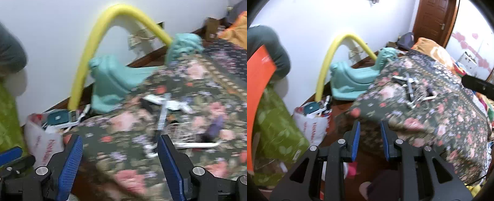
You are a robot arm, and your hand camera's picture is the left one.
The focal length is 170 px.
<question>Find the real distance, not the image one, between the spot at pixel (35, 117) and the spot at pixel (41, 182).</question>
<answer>79.6 cm.</answer>
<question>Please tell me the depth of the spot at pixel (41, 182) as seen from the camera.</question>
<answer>6.7 cm.</answer>
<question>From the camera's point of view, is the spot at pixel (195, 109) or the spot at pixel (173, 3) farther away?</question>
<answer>The spot at pixel (173, 3).</answer>
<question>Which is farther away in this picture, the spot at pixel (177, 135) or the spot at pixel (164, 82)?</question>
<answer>The spot at pixel (164, 82).</answer>
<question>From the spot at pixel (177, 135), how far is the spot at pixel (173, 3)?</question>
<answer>109.6 cm.</answer>
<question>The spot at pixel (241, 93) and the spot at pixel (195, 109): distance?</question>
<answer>17.5 cm.</answer>
